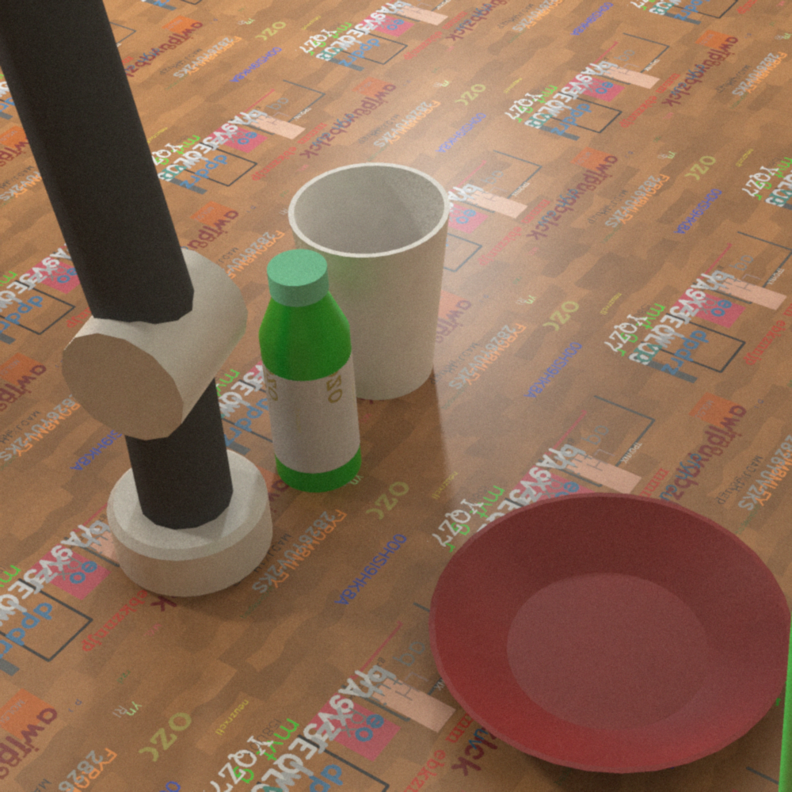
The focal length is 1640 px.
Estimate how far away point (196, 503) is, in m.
0.812
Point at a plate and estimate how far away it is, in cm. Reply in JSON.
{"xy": [611, 632], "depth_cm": 79.8}
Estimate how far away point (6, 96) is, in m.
1.207
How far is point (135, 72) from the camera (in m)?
1.223
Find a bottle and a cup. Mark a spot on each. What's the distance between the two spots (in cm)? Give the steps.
Bottle: pixel (309, 376), depth ≈ 82.9 cm
Cup: pixel (384, 282), depth ≈ 86.8 cm
Difference across the image ≈ 6.3 cm
Depth difference = 86.8 − 82.9 = 3.9 cm
Straight-line distance = √(difference across the image² + depth difference²) = √(6.3² + 3.9²) = 7.4 cm
